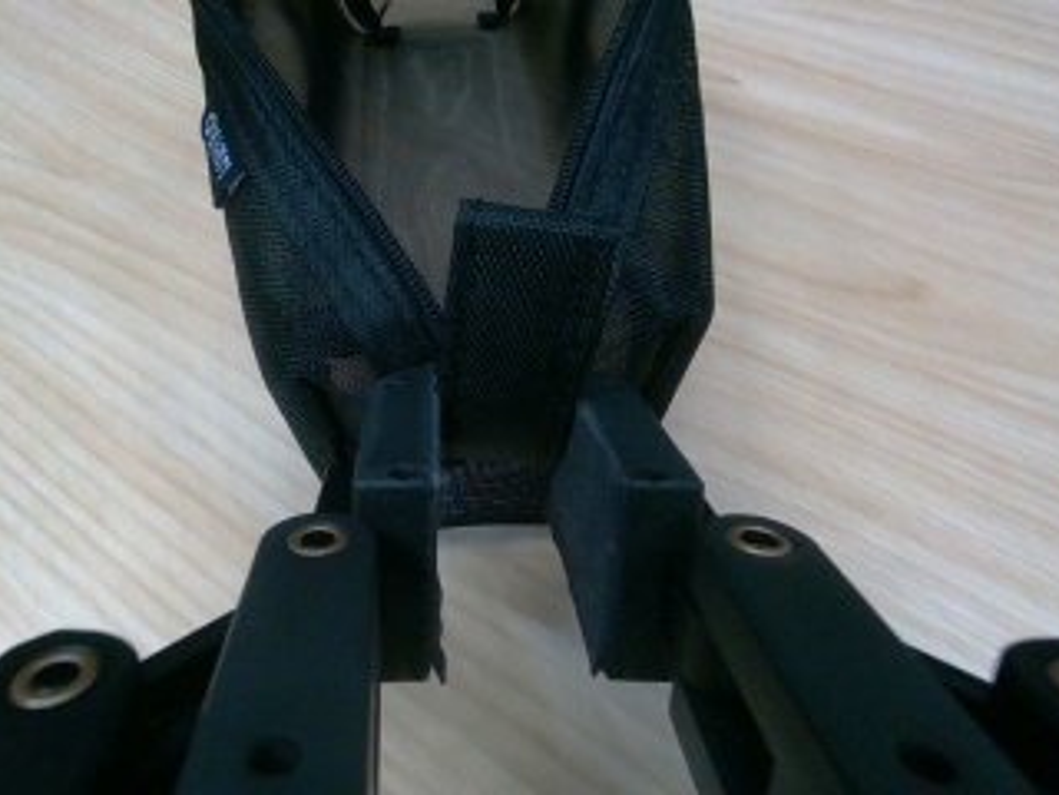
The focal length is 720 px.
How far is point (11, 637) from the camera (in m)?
0.146
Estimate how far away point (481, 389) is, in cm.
9.0
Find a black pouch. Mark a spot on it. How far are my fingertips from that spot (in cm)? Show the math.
Where the fingertips would meet: at (482, 439), depth ≈ 11.2 cm
Black pouch: at (458, 163), depth ≈ 20.9 cm
Forward = object depth − fingertip depth = 20.9 − 11.2 = 9.7 cm
Right of the fingertips ≈ 0.1 cm
Down from the fingertips ≈ -7.4 cm
Total distance = √(forward² + right² + down²) = √(9.7² + 0.1² + (-7.4)²) = 12.2 cm
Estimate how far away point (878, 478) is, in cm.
15.0
